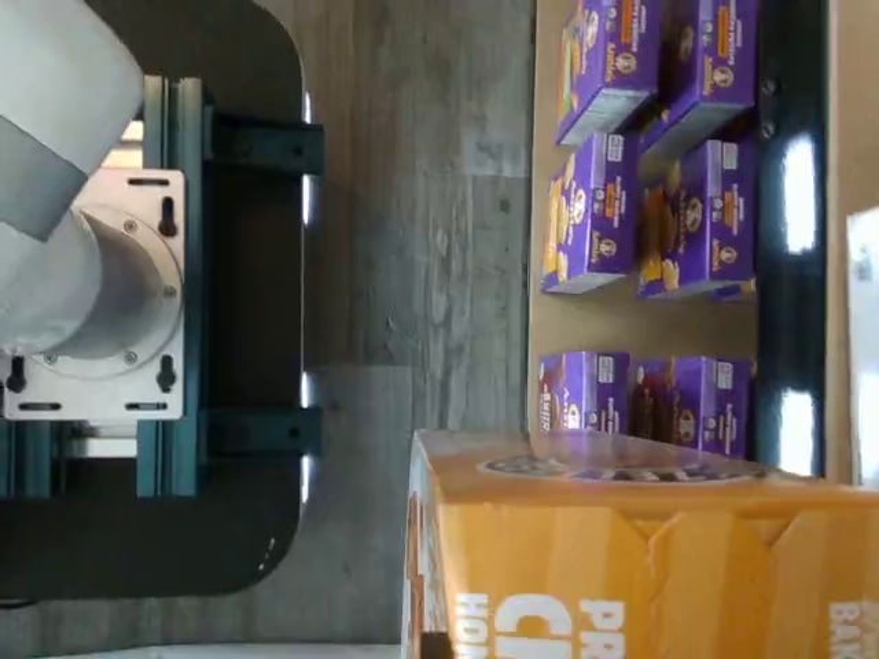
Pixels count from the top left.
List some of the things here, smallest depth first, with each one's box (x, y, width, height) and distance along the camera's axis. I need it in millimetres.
1. purple snack box: [548, 133, 89, 161], 803 mm
2. purple snack box: [672, 357, 79, 102], 806 mm
3. purple snack box: [538, 351, 91, 81], 810 mm
4. purple snack box: [556, 0, 106, 146], 811 mm
5. purple snack box: [662, 140, 93, 158], 813 mm
6. purple snack box: [641, 0, 117, 161], 821 mm
7. purple snack box: [710, 279, 45, 23], 908 mm

